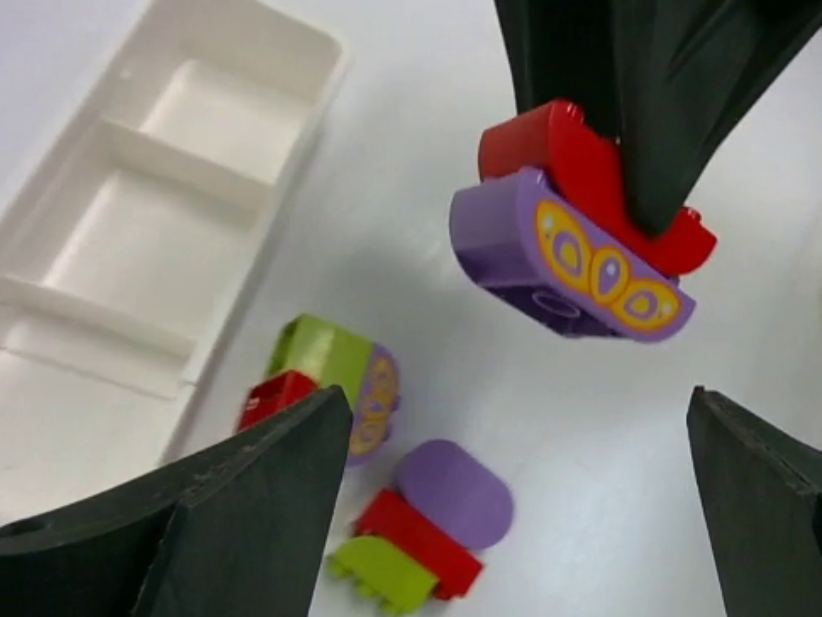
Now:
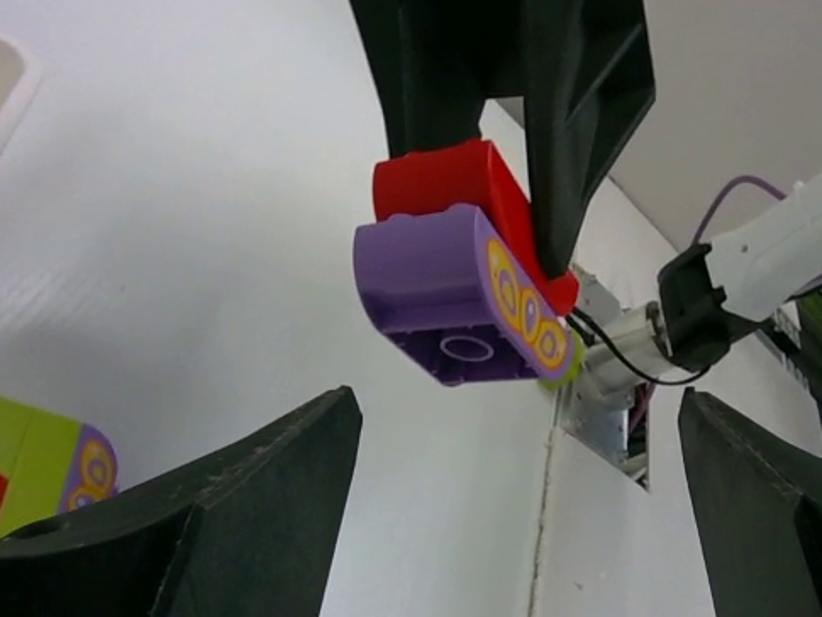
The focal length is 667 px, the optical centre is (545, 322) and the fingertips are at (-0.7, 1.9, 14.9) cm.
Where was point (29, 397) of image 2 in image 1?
[347, 320]
